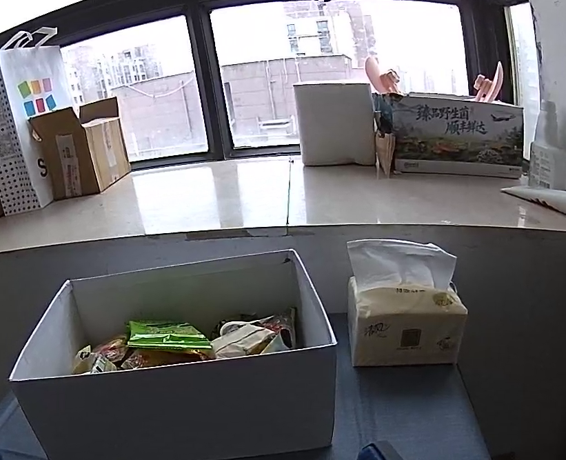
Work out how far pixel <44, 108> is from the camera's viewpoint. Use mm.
That's 911 millimeters.
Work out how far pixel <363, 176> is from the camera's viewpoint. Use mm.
That's 822 millimeters.
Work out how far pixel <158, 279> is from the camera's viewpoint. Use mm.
That's 497 millimeters.
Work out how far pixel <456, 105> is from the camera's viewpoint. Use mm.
That's 788 millimeters.
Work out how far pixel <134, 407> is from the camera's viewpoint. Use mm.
That's 317 millimeters.
